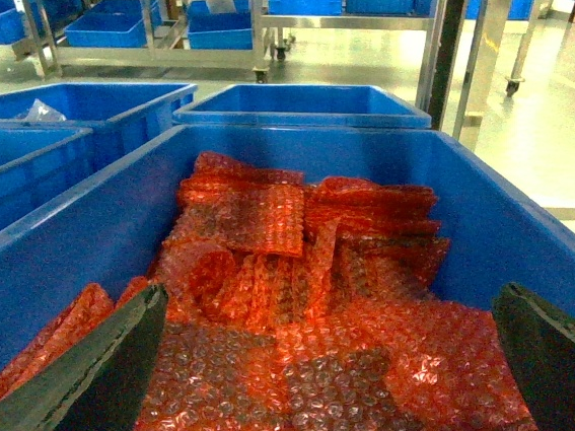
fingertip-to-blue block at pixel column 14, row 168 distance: 15.8 inches.
